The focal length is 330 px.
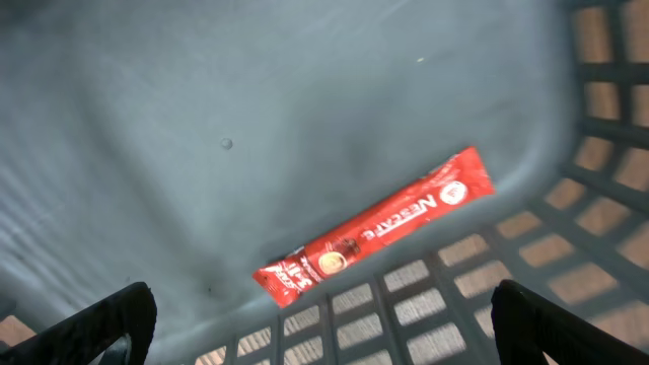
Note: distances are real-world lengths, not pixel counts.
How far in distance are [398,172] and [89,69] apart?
0.580 ft

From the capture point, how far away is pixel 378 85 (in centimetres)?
17.8

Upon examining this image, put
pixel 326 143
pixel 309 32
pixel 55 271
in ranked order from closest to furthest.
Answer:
1. pixel 309 32
2. pixel 326 143
3. pixel 55 271

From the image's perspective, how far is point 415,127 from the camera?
0.614ft

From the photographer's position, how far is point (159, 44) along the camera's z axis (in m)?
0.167

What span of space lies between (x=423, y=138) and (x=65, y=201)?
0.714 feet

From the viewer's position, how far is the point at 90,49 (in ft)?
0.547

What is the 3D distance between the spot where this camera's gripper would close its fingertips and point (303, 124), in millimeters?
113

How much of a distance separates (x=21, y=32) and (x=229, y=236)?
149mm

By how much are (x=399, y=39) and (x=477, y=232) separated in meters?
0.119

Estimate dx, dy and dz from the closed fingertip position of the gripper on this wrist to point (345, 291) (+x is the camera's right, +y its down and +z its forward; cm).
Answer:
(1.3, 3.5, 11.4)

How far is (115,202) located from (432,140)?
0.194 metres

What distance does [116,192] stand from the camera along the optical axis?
197mm

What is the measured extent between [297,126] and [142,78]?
0.086 metres

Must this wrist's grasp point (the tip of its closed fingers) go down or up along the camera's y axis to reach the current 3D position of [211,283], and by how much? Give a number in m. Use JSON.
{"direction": "down", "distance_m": 0.034}

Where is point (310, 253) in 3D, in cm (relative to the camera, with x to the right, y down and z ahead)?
(-1.0, 4.5, 20.9)

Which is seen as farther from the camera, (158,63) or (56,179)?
(56,179)

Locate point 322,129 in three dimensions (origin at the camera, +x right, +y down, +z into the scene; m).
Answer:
(-0.002, -0.031, 0.187)

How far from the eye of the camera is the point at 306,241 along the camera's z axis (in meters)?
0.212

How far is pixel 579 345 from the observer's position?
0.209 ft

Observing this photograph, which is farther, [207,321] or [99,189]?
[207,321]

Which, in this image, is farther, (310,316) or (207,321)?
(207,321)

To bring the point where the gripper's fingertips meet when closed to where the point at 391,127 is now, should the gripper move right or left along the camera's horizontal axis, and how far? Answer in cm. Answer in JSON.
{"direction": "right", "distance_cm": 3.8}

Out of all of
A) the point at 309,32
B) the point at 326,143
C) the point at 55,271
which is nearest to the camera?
the point at 309,32

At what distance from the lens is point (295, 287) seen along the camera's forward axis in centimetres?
21.7

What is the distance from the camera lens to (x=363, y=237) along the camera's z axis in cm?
20.4

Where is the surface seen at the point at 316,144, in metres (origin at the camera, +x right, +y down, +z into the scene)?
(-0.005, -0.022, 0.190)
